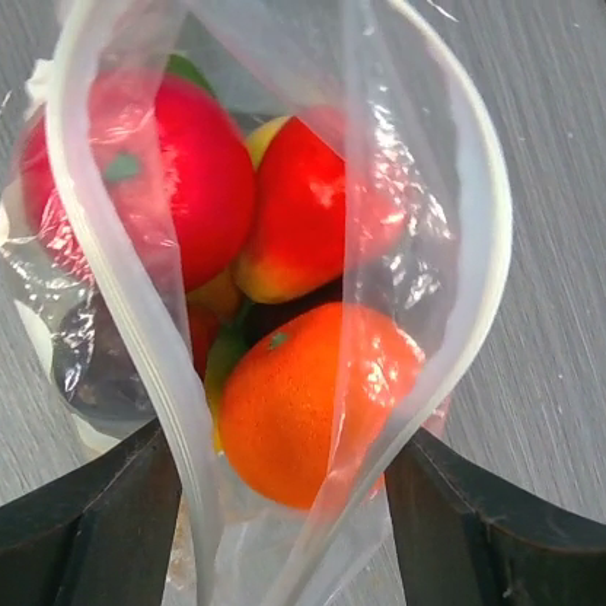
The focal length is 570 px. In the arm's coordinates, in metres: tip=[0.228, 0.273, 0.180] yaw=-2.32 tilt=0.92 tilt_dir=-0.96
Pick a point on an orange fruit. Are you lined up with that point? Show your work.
Orange fruit: pixel (280, 389)
Going straight down, the gripper lands at: (254, 413)
Offset right in the image ≈ 0.007 m
Offset up in the image ≈ 0.008 m
Image right, in the arm's axes = (cos(yaw), sin(yaw)) = (cos(-2.32), sin(-2.32)) = (-0.681, -0.732)
Image up, in the arm's axes = (-sin(yaw), cos(yaw)) = (0.732, -0.681)
Move = offset right × image right + offset up × image up = 0.007 × (-0.681, -0.732) + 0.008 × (0.732, -0.681) = (0.001, -0.011) m
New position = tip + move = (0.228, 0.273) + (0.001, -0.011) = (0.229, 0.262) m
Length of the move = √(0.001² + (-0.011)²) = 0.011 m
Lined up (within 0.02 m)? 0.011 < 0.02, so yes
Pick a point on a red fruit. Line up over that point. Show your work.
Red fruit: pixel (206, 182)
Going straight down, the gripper lands at: (254, 413)
Offset right in the image ≈ -0.017 m
Offset up in the image ≈ 0.071 m
Image right, in the arm's axes = (cos(yaw), sin(yaw)) = (cos(-2.32), sin(-2.32)) = (-0.681, -0.732)
Image up, in the arm's axes = (-sin(yaw), cos(yaw)) = (0.732, -0.681)
Move = offset right × image right + offset up × image up = -0.017 × (-0.681, -0.732) + 0.071 × (0.732, -0.681) = (0.064, -0.036) m
New position = tip + move = (0.228, 0.273) + (0.064, -0.036) = (0.292, 0.237) m
Length of the move = √(0.064² + (-0.036)²) = 0.073 m
Lined up to begin with (within 0.02 m)? 0.073 ≥ 0.02, so no
